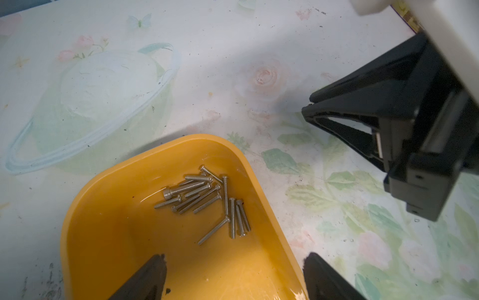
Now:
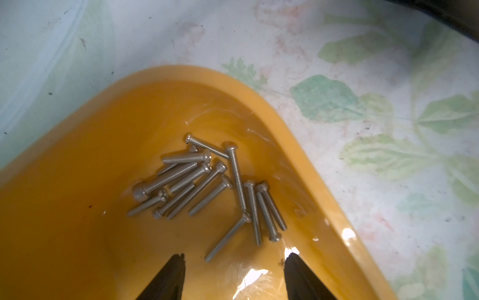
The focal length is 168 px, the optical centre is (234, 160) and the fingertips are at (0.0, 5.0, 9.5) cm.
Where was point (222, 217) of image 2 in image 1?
[212, 218]
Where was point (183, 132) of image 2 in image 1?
[200, 164]
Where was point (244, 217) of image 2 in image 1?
[226, 218]
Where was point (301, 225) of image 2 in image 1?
[259, 229]
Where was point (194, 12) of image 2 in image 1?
[217, 107]
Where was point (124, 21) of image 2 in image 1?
[178, 103]
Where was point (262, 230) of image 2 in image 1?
[236, 229]
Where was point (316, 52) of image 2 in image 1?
[276, 137]
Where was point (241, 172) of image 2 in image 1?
[228, 192]
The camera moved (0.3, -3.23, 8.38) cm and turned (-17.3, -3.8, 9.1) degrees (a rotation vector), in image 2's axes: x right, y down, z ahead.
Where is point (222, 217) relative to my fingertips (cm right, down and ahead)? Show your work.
Same point in image 1: (212, 218)
Lens distortion: small
Corrected for the turn = (212, 218) rotated by (17.3, 3.8, -9.1) degrees = (229, 167)
Parallax in y = 167 - 217 = -50 px
Pixels from centre = 167 - 160 = 7 px
Depth = (focal length * move down - pixels from centre * move ahead) / parallax = (168 * (-3.23) - 7 * 8.38) / (-50) = (-542.64 - 58.66) / (-50) = -601.3 / (-50) = 12.0 cm
Right of the camera ~ -0.9 cm
Down from the camera ~ 3.8 cm
From the fingertips = (right, down, depth) - fingertips = (-0.9, 3.8, 12.0) - (0.0, 5.0, 9.5) = (-0.9, -1.2, 2.5) cm
If I closed now, would that point be between the fingertips? no
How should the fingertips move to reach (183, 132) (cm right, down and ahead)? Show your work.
Same point in image 1: (200, 164)
Lens distortion: small
Corrected for the turn = (200, 164) rotated by (17.3, 3.8, -9.1) degrees = (207, 117)
Parallax in x = 207 - 183 = 24 px
Pixels from centre = 207 - 234 = -27 px
Depth = (focal length * move right - pixels from centre * move ahead) / parallax = (168 * 0.3 - (-27) * 8.38) / 24 = (50.4 - (-226.26)) / 24 = 276.66 / 24 = 11.5 cm
Right of the camera = (x - centre x) * depth / focal length = (183 - 234) * 11.5 / 168 = -3.5 cm
Down from the camera = (y - centre y) * depth / focal length = (132 - 160) * 11.5 / 168 = -1.9 cm
From the fingertips = (right, down, depth) - fingertips = (-3.5, -1.9, 11.5) - (0.0, 5.0, 9.5) = (-3.5, -6.9, 2.0) cm
If I closed now, would that point be between the fingertips? no
